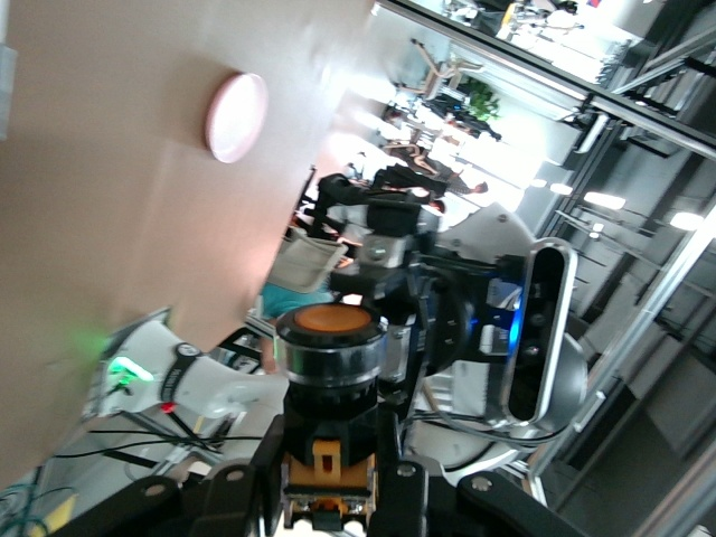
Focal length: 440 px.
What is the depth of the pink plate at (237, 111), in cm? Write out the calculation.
Physical size ≈ 17.9 cm
Edge pixels: (221, 160), (250, 73)
Apparent size = √((250 - 221)² + (160 - 73)²) = 92 px
Distance = focal length · physical size / apparent size = 440 · 17.9 / 92 = 85.6 cm
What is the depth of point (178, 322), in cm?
108.6
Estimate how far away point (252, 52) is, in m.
0.826
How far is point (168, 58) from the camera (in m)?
0.635
